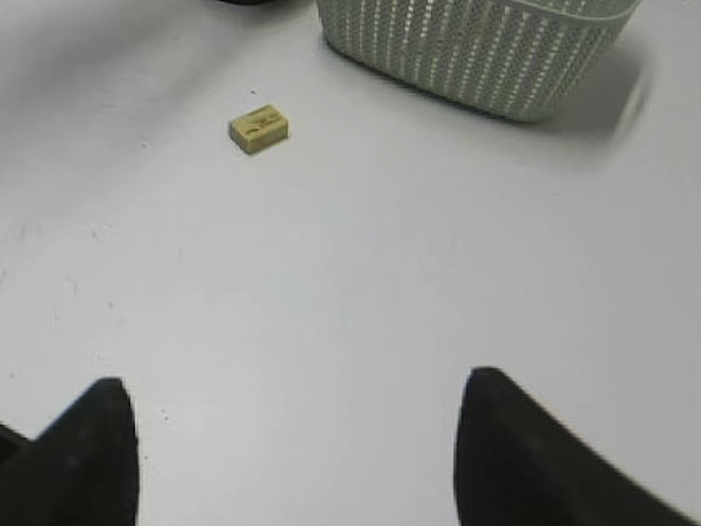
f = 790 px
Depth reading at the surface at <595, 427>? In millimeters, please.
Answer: 382 mm
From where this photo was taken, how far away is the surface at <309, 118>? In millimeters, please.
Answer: 499 mm
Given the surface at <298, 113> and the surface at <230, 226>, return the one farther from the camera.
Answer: The surface at <298, 113>
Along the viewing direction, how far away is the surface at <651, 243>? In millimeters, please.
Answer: 463 mm
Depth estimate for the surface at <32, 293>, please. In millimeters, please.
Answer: 392 mm
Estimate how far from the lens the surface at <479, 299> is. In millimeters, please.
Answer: 423 mm
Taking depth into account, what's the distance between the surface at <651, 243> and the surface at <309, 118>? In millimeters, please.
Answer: 217 mm
